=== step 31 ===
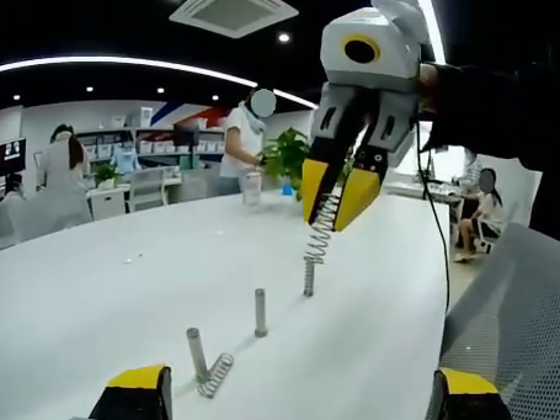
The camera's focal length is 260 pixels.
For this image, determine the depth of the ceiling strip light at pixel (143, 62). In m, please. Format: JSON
{"estimate_m": 2.98}
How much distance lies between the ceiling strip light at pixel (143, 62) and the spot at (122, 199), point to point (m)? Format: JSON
{"estimate_m": 2.11}
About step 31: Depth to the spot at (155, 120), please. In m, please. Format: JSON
{"estimate_m": 4.99}
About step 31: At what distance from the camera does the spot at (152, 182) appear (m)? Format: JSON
{"estimate_m": 2.80}
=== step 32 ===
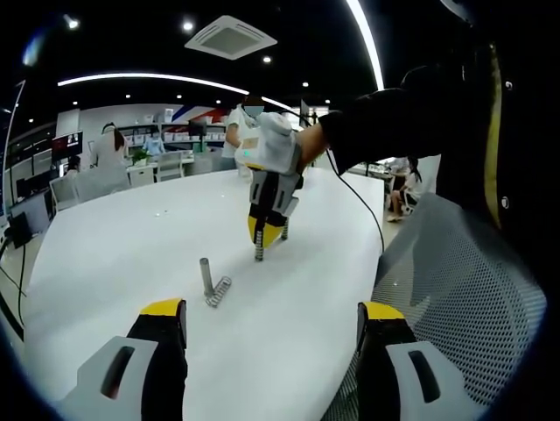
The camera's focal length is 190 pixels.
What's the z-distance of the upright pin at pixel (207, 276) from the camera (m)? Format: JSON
{"estimate_m": 0.22}
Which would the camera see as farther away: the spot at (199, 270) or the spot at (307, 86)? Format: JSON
{"estimate": "spot at (307, 86)"}
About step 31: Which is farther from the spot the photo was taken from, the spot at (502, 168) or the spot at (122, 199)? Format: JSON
{"estimate": "spot at (502, 168)"}
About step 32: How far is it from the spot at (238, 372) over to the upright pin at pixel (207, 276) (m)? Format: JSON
{"estimate_m": 0.13}
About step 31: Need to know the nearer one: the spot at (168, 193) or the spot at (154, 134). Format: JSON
{"estimate": "spot at (168, 193)"}
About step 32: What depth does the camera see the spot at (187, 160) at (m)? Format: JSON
{"estimate_m": 2.74}
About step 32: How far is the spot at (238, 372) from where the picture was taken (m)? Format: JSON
{"estimate_m": 0.13}
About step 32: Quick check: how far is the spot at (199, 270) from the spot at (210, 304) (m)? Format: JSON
{"estimate_m": 0.08}
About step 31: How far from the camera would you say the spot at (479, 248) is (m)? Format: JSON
{"estimate_m": 2.64}
